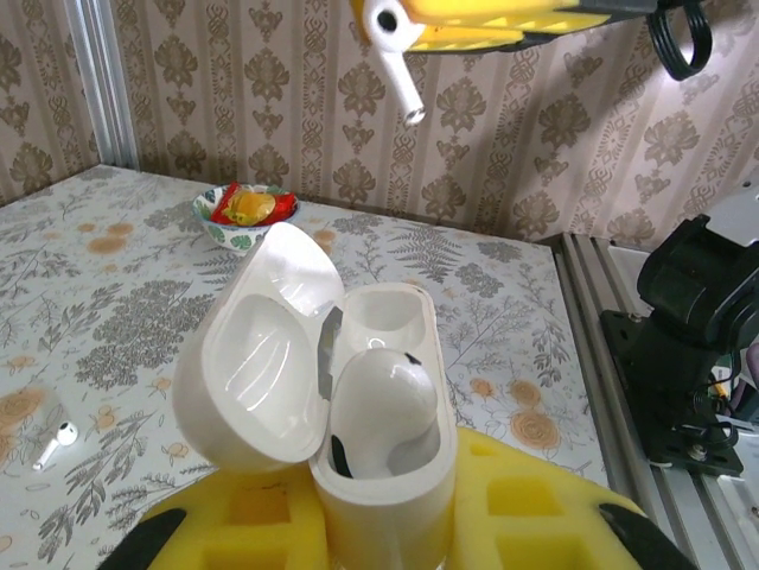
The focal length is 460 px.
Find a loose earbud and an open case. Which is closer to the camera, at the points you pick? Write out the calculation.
Loose earbud: at (53, 443), depth ≈ 30.9 cm
Open case: at (386, 505), depth ≈ 5.6 cm
Compare the depths: 5.6 < 30.9
Closer: open case
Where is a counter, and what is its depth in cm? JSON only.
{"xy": [120, 309], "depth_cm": 44.0}
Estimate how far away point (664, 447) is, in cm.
36.2
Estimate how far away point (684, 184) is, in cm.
63.3
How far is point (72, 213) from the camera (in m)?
0.585
